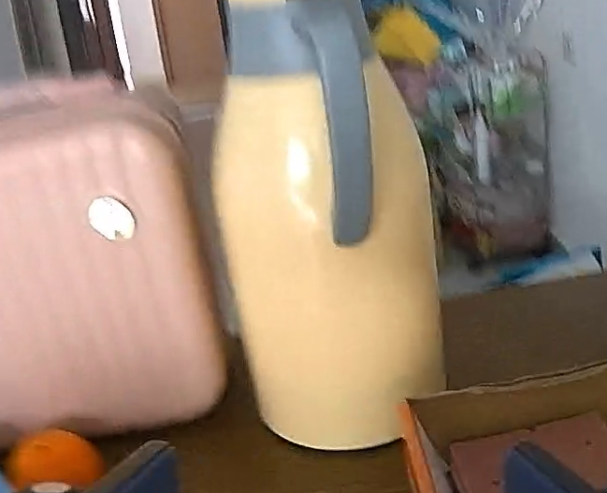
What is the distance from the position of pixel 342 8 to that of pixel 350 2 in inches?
1.72

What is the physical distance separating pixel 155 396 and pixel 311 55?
0.27 meters

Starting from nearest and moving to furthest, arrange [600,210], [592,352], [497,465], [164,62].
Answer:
[497,465], [592,352], [600,210], [164,62]

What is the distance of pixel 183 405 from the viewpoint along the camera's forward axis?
49.7cm

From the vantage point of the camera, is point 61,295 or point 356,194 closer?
point 356,194

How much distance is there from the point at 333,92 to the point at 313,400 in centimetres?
21.4

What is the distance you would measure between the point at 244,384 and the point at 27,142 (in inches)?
10.28

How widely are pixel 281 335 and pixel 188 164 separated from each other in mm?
126

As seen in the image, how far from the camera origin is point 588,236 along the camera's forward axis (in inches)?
74.81

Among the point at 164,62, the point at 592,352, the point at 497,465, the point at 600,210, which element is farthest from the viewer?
the point at 164,62

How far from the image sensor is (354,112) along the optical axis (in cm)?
33.9

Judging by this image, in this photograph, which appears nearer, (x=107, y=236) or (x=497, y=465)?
(x=497, y=465)

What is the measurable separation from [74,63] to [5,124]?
3.79 m

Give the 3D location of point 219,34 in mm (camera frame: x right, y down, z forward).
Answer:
(-605, -1504, 4787)

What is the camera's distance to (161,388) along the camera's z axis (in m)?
0.49

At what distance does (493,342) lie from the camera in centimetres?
55.9

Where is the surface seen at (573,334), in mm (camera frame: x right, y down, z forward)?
(224, 72, 548)

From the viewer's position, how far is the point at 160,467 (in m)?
0.13

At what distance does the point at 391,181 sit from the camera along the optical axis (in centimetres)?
40.6

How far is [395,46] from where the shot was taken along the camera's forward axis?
103.39 inches

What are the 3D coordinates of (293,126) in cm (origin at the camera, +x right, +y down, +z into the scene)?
(-0.6, -6.6, 38.4)

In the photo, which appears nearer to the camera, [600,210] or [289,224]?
[289,224]

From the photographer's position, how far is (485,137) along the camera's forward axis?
2.09 m
